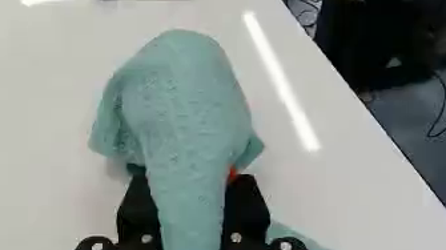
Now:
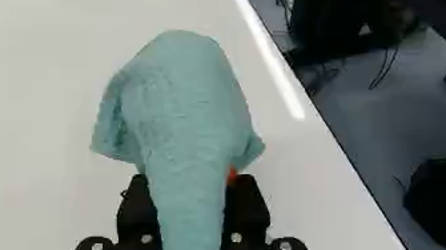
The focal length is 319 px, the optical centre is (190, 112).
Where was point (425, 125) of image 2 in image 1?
out of view
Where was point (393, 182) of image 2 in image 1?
hidden
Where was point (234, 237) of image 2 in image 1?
on the gripper
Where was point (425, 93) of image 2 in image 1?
out of view
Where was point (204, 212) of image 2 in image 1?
moved
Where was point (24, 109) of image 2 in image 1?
out of view
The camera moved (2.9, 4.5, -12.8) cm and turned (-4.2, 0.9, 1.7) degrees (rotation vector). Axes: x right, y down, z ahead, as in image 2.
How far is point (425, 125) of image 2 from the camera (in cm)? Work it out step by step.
In image 1: out of view, so can't triangulate
Estimated depth ≈ 121.1 cm
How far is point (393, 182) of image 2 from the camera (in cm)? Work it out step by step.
In image 1: hidden, so can't triangulate
Estimated depth ≈ 109.1 cm
